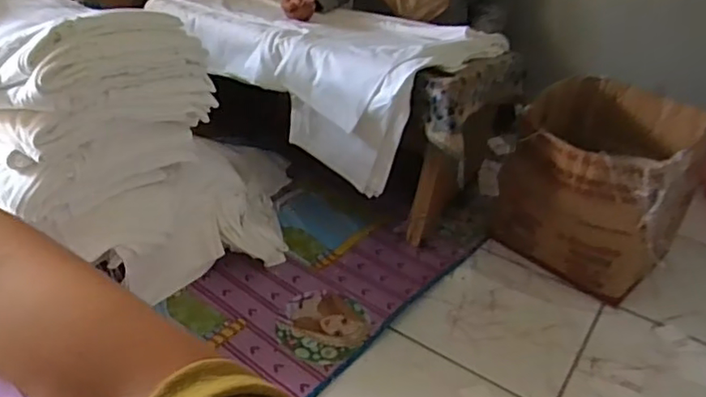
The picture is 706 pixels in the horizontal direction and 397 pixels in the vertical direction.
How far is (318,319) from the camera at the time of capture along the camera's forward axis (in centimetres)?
101.9

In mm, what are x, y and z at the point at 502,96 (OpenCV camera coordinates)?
(326, -224, 1322)

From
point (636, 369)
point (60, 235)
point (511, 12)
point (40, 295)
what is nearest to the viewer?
point (40, 295)

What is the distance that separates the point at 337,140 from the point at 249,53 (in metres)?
0.260

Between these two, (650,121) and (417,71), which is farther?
(650,121)

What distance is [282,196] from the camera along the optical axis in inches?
51.07

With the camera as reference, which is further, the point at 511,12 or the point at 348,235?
the point at 511,12

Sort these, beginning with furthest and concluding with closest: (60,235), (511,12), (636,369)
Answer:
(511,12) → (636,369) → (60,235)

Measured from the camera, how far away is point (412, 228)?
1192 millimetres

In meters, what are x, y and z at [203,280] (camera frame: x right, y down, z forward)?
(-0.283, 0.155, 1.073)

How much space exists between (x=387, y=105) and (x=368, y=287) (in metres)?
0.331

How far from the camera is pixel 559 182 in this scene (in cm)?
103.8

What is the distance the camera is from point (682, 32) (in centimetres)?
151.5

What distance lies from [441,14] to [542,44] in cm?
47.5

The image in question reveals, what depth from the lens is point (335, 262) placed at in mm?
1136

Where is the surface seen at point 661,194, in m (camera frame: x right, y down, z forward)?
(0.492, -0.007, 0.982)

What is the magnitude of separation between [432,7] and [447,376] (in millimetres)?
989

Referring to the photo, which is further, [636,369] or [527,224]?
[527,224]

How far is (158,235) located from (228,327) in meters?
0.199

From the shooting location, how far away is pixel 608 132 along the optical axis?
49.09 inches

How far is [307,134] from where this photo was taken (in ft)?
3.818

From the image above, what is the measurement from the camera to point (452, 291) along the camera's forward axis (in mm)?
1112

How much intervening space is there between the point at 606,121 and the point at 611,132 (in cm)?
2.4
